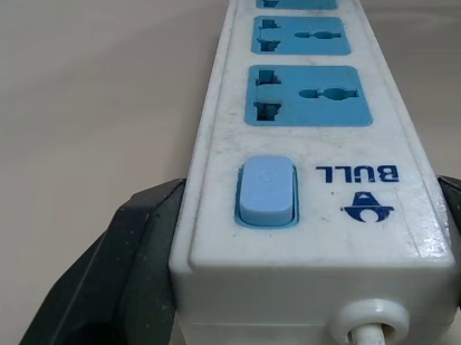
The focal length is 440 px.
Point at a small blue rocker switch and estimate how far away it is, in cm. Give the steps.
Location: (266, 191)
Edge pixels: (237, 192), (298, 192)
Size in pixels = 298 - 237 = 61 px
Actual size ~ 1.3 cm
Distance = focal length * actual size / size in pixels = 440 * 1.3 / 61 = 9.4 cm
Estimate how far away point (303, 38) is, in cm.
15.8
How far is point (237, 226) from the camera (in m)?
0.086
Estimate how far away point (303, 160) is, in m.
0.101
